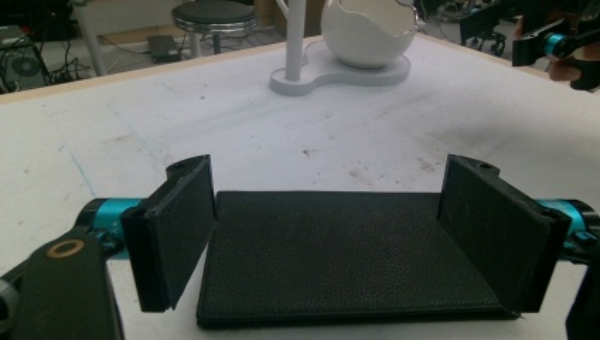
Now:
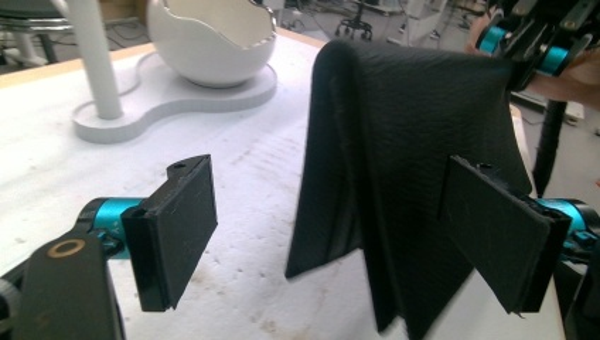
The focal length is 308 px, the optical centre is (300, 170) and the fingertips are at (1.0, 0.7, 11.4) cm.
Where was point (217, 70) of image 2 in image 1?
[368, 52]
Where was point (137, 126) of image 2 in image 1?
[309, 87]
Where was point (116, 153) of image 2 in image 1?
[296, 102]
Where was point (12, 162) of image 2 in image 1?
[239, 99]
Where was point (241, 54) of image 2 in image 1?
[390, 40]
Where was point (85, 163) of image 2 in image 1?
[279, 104]
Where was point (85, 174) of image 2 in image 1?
[280, 110]
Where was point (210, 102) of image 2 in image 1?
[358, 77]
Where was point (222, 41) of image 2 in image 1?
[378, 30]
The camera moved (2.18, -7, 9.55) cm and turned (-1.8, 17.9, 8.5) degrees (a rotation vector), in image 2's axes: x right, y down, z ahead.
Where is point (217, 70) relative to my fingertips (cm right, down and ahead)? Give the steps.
In image 1: (368, 52)
Lens distortion: small
Corrected for the turn = (368, 52) rotated by (1.8, -17.9, -8.5) degrees = (252, 40)
Parallax in x = 252 - 217 = 35 px
Pixels from centre = 252 - 300 = -48 px
Depth = (focal length * move right - pixels from centre * move ahead) / parallax = (308 * 2.18 - (-48) * 9.55) / 35 = (671.44 - (-458.4)) / 35 = 1129.84 / 35 = 32.3 cm
Right of the camera = (x - centre x) * depth / focal length = (217 - 300) * 32.3 / 308 = -8.7 cm
Down from the camera = (y - centre y) * depth / focal length = (70 - 170) * 32.3 / 308 = -10.5 cm
Offset = (right, down, depth) - fingertips = (-8.7, -10.5, 32.3) - (1.0, 0.7, 11.4) = (-9.7, -11.2, 20.9) cm
If I closed now, would that point be between the fingertips? no
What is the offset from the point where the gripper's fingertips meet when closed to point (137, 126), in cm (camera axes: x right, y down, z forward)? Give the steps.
In image 1: (309, 87)
Lens distortion: small
Corrected for the turn = (309, 87) rotated by (1.8, -17.9, -8.5) degrees = (196, 79)
Parallax in x = 196 - 137 = 59 px
Pixels from centre = 196 - 300 = -104 px
Depth = (focal length * move right - pixels from centre * move ahead) / parallax = (308 * 2.18 - (-104) * 9.55) / 59 = (671.44 - (-993.2)) / 59 = 1664.64 / 59 = 28.2 cm
Right of the camera = (x - centre x) * depth / focal length = (137 - 300) * 28.2 / 308 = -14.9 cm
Down from the camera = (y - centre y) * depth / focal length = (126 - 170) * 28.2 / 308 = -4.0 cm
Offset = (right, down, depth) - fingertips = (-14.9, -4.0, 28.2) - (1.0, 0.7, 11.4) = (-15.9, -4.7, 16.8) cm
If I closed now, would that point be between the fingertips? no
